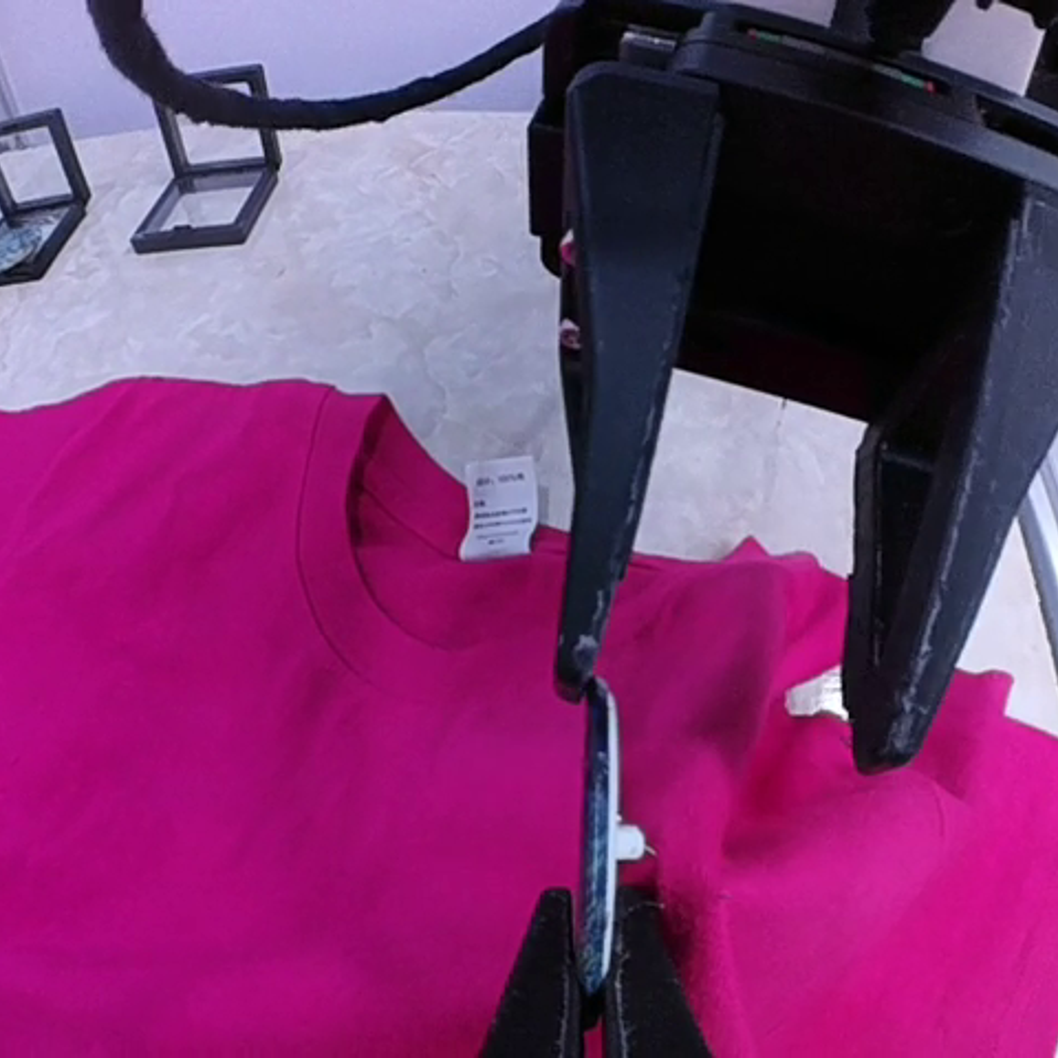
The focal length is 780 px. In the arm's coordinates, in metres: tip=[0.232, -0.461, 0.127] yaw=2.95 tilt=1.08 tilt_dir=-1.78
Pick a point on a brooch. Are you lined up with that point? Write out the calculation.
Brooch: pixel (602, 805)
Spot straight below the gripper: (573, 969)
Gap right in the image ≈ 0.002 m
Gap up in the image ≈ 0.012 m
Image right, in the arm's axes = (cos(yaw), sin(yaw)) = (cos(2.95), sin(2.95)) = (-0.982, 0.190)
Image up, in the arm's axes = (-sin(yaw), cos(yaw)) = (-0.190, -0.982)
Move = gap right × image right + gap up × image up = 0.002 × (-0.982, 0.190) + 0.012 × (-0.190, -0.982) = (-0.004, -0.011) m
Target = tip + move = (0.232, -0.461) + (-0.004, -0.011) = (0.228, -0.472) m
Distance to move = √((-0.004)² + (-0.011)²) = 0.012 m
Lined up (within 0.02 m)? 0.012 < 0.02, so yes
